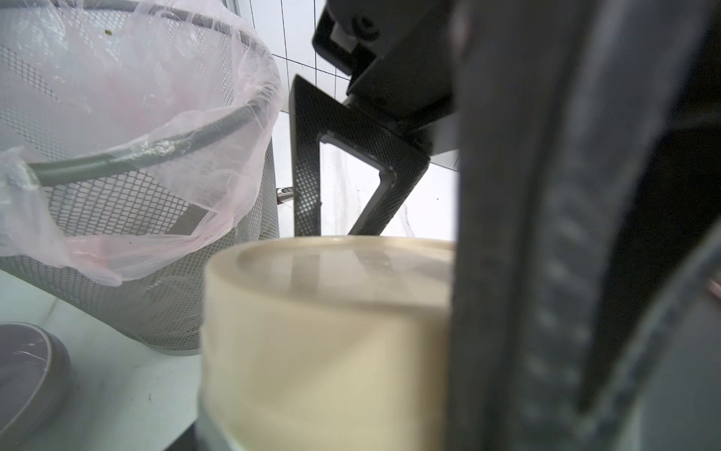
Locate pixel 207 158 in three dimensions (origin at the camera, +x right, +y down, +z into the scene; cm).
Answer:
(-9.1, -3.5, 13.9)

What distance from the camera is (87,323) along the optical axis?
301mm

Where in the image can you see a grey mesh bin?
(136, 156)

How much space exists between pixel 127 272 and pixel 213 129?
0.083m

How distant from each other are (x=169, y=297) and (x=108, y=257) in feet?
0.346

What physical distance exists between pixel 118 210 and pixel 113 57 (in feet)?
0.667

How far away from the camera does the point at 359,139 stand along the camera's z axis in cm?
10.7

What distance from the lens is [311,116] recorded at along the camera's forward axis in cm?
9.7

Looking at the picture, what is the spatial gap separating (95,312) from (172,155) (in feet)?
0.609

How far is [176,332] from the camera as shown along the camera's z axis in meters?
0.261

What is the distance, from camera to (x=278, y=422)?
52mm

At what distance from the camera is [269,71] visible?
7.35 inches

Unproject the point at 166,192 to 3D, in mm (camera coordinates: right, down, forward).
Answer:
(-108, -17, 133)

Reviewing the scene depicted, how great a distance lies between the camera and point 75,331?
0.295m

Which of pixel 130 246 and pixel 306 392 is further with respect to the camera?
pixel 130 246

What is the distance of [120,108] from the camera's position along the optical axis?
0.819ft

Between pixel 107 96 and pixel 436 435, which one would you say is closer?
pixel 436 435

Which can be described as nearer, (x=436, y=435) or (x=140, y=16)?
(x=436, y=435)
